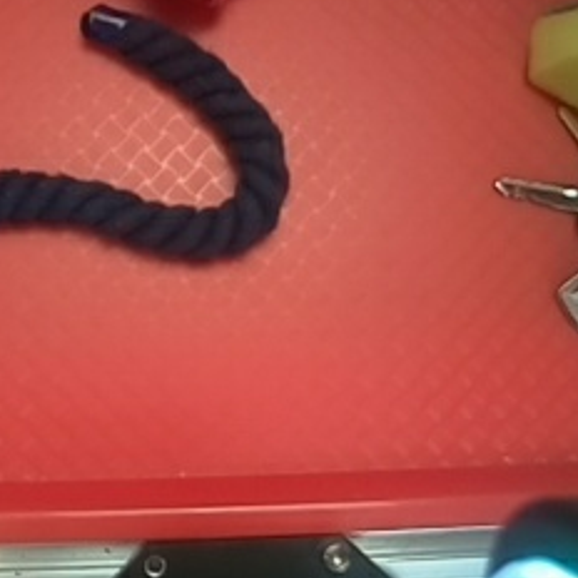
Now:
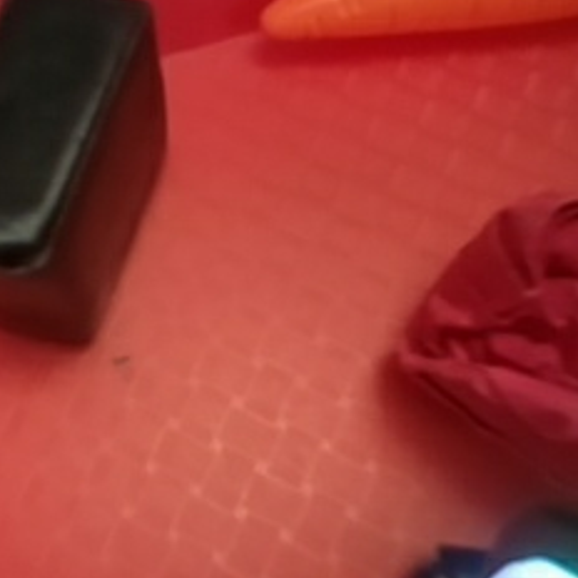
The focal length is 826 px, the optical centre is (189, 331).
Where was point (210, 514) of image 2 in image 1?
out of view
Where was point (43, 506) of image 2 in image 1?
out of view
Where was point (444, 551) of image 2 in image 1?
[104, 10]
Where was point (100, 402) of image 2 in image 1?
out of view
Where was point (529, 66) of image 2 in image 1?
out of view
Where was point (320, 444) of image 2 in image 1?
out of view
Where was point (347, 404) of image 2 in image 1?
out of view
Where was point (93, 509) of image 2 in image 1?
out of view
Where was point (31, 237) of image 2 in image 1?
out of view
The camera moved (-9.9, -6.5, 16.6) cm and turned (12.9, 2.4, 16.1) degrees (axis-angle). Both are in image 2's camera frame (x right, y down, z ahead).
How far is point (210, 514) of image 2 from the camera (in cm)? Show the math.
Same point in image 1: out of view, so can't triangulate
Estimated depth: about 13.6 cm
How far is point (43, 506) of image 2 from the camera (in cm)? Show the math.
Same point in image 1: out of view, so can't triangulate
Estimated depth: about 13.5 cm
